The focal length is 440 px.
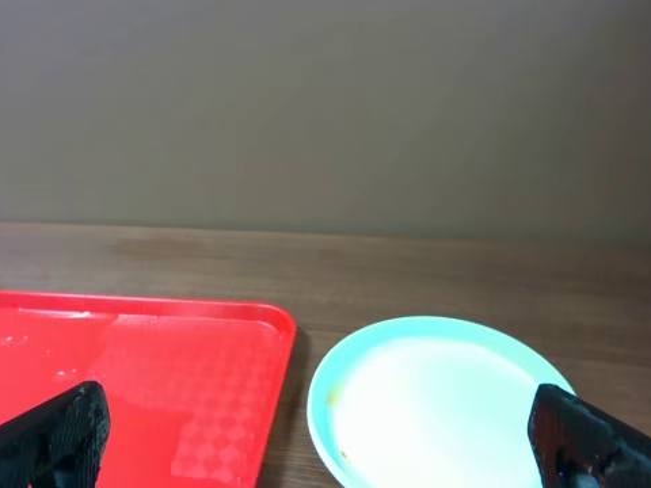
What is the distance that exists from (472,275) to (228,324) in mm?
288

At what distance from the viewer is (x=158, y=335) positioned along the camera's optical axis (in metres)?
0.422

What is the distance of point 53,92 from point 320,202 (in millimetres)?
414

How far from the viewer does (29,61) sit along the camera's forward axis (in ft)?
1.983

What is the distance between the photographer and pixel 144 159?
0.645 m

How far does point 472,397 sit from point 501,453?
4.9cm

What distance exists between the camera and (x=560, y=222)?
0.601 metres

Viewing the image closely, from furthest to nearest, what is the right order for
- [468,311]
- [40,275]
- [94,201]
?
[94,201] > [40,275] > [468,311]

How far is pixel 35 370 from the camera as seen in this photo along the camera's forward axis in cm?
37.9

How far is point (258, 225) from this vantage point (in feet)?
2.183

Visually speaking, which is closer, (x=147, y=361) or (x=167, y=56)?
(x=147, y=361)

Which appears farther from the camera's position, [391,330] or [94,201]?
[94,201]

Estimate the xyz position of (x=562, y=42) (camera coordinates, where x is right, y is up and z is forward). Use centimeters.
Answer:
(27.5, 23.4, 51.0)

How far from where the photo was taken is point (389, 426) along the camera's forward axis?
31.6 cm

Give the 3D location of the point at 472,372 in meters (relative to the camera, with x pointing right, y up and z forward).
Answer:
(0.120, -0.105, 0.360)

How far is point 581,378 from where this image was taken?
1.195ft

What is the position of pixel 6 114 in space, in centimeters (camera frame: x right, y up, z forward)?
(-47.8, 19.4, 64.4)

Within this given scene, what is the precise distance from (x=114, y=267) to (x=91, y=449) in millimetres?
520

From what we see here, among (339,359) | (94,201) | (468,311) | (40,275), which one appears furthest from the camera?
(94,201)

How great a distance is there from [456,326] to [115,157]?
0.541 m

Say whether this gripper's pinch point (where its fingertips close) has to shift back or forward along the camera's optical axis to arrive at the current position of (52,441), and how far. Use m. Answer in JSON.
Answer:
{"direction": "back", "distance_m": 0.020}

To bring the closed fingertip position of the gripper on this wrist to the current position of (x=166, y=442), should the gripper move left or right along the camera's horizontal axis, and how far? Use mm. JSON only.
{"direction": "left", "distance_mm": 111}

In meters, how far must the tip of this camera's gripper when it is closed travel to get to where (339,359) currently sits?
0.265

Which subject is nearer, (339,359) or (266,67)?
(339,359)

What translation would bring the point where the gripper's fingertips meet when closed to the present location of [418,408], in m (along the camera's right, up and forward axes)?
(0.071, -0.089, 0.235)

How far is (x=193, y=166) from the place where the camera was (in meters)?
0.638

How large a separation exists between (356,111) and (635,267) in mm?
393
